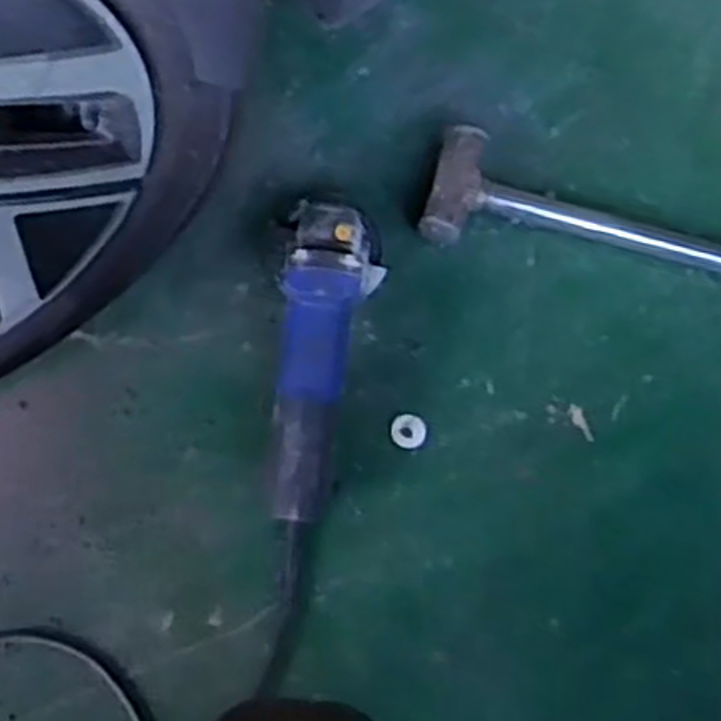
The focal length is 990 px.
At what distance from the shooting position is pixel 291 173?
3.019ft

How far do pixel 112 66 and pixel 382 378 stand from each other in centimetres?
39.4

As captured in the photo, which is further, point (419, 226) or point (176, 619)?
point (419, 226)

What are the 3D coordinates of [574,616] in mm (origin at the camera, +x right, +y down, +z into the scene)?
(177, 213, 828)

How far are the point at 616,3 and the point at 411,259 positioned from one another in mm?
341

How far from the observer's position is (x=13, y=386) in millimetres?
840

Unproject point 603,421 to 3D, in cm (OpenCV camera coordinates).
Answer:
(20.5, 5.2, 85.2)

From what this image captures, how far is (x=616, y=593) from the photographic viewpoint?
82.9 centimetres

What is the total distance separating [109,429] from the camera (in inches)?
32.73

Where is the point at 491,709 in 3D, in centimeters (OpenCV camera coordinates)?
(10.7, 28.5, 80.9)

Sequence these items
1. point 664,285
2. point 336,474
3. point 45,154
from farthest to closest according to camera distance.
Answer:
point 664,285 > point 336,474 > point 45,154

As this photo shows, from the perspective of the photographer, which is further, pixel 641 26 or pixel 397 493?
pixel 641 26

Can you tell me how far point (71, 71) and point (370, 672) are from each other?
0.52 m

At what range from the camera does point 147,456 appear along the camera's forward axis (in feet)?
2.70

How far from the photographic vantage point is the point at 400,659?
815mm

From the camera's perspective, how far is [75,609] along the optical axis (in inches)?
30.95

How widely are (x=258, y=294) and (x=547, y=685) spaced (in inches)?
16.23

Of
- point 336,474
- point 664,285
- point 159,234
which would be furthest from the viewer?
point 664,285

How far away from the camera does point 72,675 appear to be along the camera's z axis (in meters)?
0.76

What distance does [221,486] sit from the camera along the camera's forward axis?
816 mm

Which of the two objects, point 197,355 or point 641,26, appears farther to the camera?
point 641,26

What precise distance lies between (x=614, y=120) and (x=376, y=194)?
0.768 feet

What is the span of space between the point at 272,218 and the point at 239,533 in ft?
0.95
